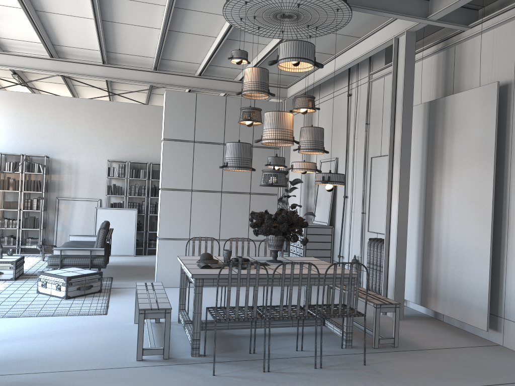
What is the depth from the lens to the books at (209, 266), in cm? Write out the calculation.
Edge pixels: (196, 265), (224, 264)
Physical size parallel to the image plane ≈ 29.4 cm
Apparent size = √((224 - 196)² + (265 - 264)²) = 28 px
Focal length ≈ 450 px
Depth = focal length × physical size / apparent size = 450 × 29.4 / 28 = 472.5 cm
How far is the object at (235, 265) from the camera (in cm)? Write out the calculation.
Edge pixels: (222, 266), (252, 265)
Physical size parallel to the image plane ≈ 33.1 cm
Apparent size = √((252 - 222)² + (266 - 265)²) = 30 px
Depth = focal length × physical size / apparent size = 450 × 33.1 / 30 = 496.5 cm
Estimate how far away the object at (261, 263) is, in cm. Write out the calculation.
Edge pixels: (254, 261), (269, 264)
Physical size parallel to the image plane ≈ 17.2 cm
Apparent size = √((269 - 254)² + (264 - 261)²) = 15 px
Depth = focal length × physical size / apparent size = 450 × 17.2 / 15 = 516.0 cm
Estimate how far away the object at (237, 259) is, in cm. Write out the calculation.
Edge pixels: (230, 259), (249, 258)
Physical size parallel to the image plane ≈ 22.2 cm
Apparent size = √((249 - 230)² + (259 - 258)²) = 19 px
Depth = focal length × physical size / apparent size = 450 × 22.2 / 19 = 525.8 cm
